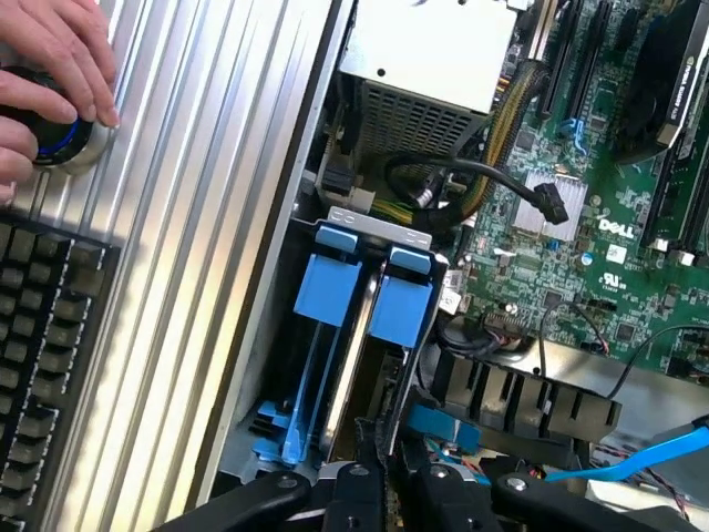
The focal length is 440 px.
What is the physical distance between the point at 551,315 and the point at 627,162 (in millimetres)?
115

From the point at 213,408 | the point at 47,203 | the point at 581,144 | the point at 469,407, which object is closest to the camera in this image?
the point at 213,408

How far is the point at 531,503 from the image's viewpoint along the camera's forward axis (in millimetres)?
86

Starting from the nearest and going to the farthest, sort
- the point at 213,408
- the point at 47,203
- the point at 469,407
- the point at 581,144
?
the point at 213,408, the point at 469,407, the point at 581,144, the point at 47,203

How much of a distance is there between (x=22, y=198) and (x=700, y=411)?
1.830 feet

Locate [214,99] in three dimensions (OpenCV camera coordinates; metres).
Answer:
(-0.110, -0.136, 0.344)

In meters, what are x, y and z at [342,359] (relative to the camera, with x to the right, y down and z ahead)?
(-0.005, 0.039, 0.193)

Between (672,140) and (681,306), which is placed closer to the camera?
(672,140)

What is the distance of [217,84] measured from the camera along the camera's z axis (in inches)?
13.53

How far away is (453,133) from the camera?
0.202 m

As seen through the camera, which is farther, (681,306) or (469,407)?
(681,306)

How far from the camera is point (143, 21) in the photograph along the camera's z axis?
1.125 ft

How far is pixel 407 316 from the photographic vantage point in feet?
0.599

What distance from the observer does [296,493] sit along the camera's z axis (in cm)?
8.9

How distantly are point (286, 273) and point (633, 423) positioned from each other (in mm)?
303

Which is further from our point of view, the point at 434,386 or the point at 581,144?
the point at 581,144

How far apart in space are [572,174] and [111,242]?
0.357m

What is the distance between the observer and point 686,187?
11.51 inches

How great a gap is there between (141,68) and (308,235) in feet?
0.844

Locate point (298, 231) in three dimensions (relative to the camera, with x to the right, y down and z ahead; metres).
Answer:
(-0.023, -0.017, 0.186)

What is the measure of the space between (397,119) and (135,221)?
0.786ft

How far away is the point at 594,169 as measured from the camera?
0.319 meters

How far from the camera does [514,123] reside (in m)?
0.237
